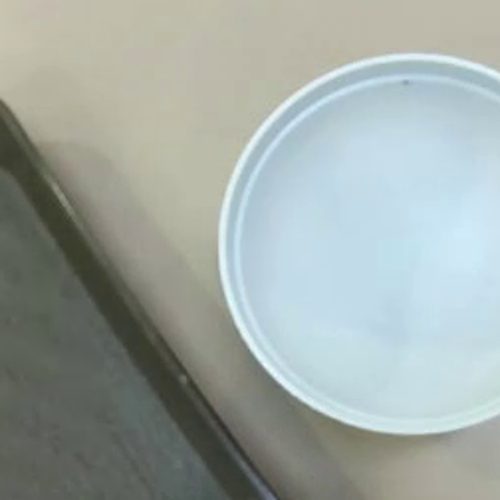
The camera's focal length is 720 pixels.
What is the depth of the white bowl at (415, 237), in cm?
24.5
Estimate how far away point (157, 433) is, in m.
0.24
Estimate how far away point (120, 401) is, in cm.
24.4
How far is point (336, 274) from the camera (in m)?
0.24
